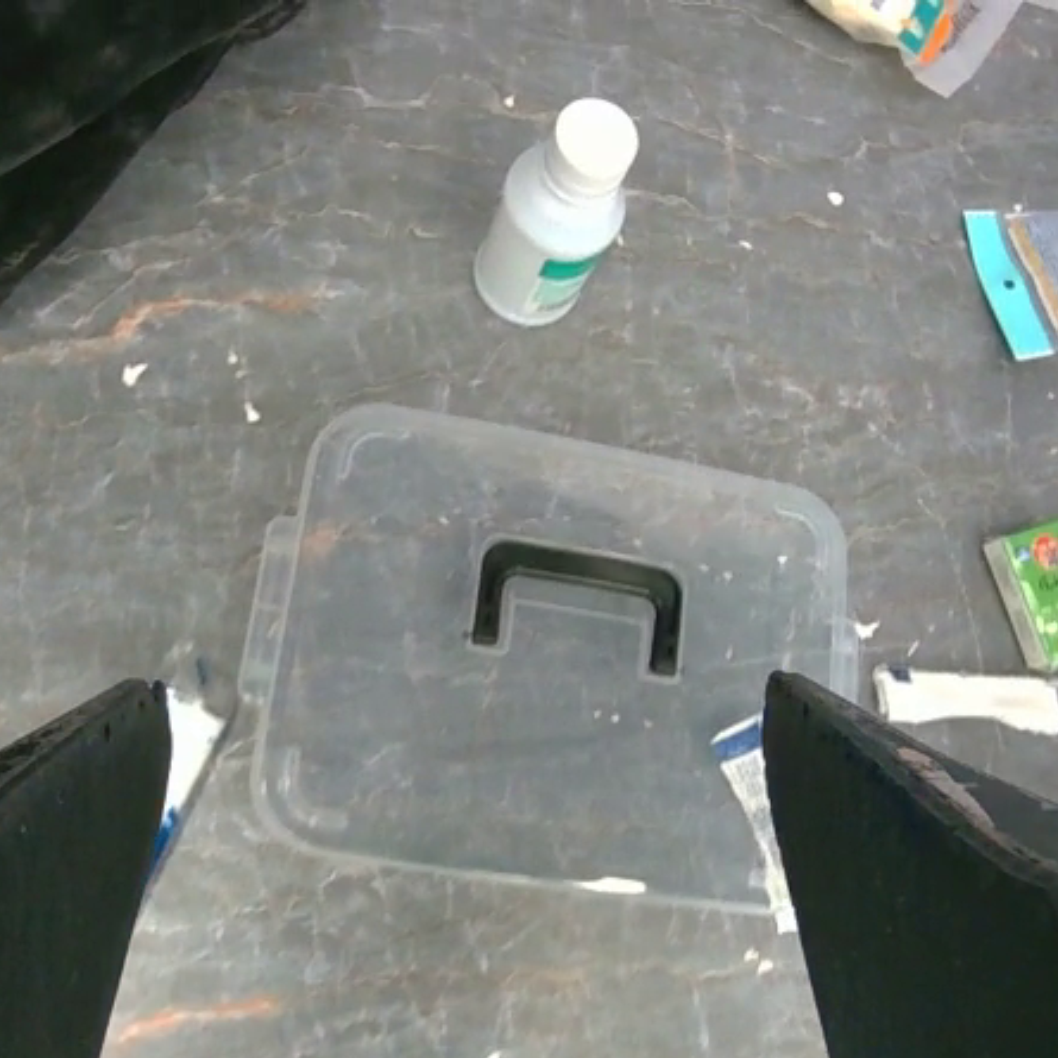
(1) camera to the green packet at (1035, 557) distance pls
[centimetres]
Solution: 43.4 centimetres
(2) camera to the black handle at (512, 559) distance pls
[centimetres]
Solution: 38.3 centimetres
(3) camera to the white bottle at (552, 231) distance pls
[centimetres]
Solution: 36.9 centimetres
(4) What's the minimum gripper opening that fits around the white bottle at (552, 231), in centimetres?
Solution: 4.5 centimetres
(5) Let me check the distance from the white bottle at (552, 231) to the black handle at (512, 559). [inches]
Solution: 4.7 inches
